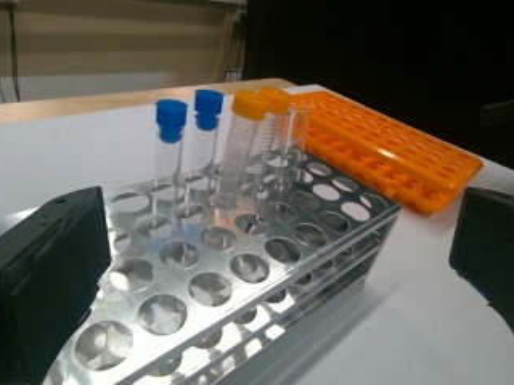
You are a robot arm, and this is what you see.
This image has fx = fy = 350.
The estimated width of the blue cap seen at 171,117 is 1.5 centimetres.
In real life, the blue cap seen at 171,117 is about 2.1 centimetres long.
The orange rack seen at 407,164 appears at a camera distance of 37.0 centimetres.
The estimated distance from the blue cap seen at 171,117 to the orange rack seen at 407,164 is 28.7 centimetres.
